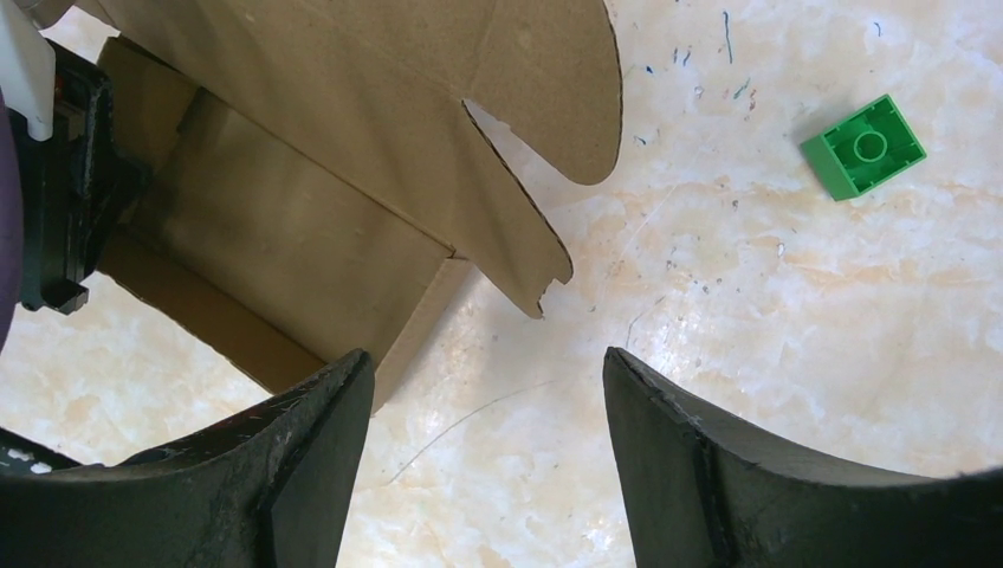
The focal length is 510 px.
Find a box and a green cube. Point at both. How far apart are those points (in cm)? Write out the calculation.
Box: at (329, 204), depth: about 26.5 cm
Green cube: at (868, 148), depth: about 21.8 cm
Offset in the image plane: about 24.8 cm
Depth offset = 26.5 - 21.8 = 4.7 cm
Straight-line distance = sqrt(offset in the image plane^2 + depth offset^2) = sqrt(24.8^2 + 4.7^2) = 25.2 cm
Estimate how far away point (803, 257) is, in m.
0.240
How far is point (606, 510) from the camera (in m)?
0.256
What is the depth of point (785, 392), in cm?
24.4
